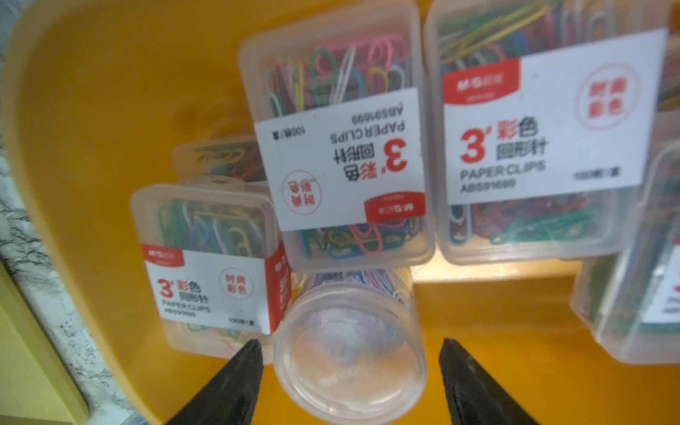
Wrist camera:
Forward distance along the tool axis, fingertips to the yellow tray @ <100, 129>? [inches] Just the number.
0.9
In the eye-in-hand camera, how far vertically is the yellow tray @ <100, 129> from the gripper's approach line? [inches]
up: 3.0
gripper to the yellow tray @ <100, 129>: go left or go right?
left
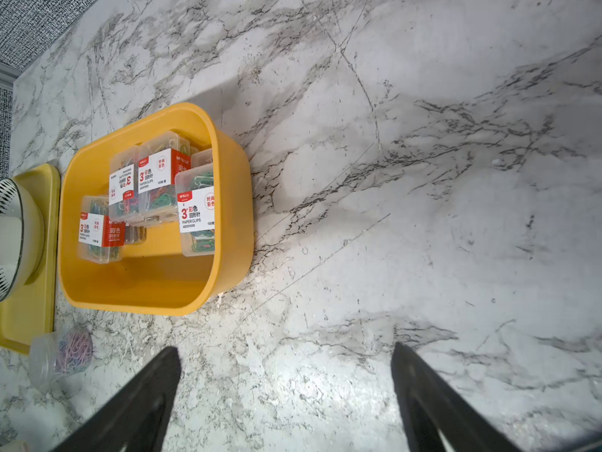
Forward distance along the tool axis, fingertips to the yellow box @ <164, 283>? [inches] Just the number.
6.6
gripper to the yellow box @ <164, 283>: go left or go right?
left
